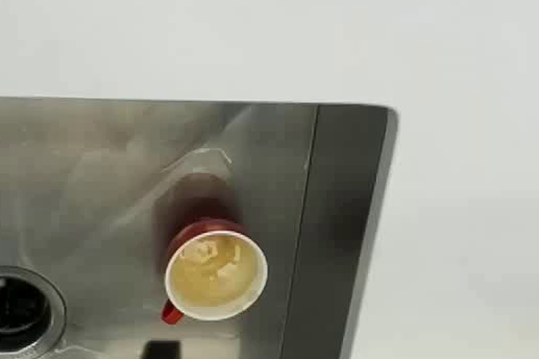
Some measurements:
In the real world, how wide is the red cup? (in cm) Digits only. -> 9.2
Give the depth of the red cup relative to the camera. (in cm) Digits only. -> 71.6
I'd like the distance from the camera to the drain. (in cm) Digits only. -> 72.8
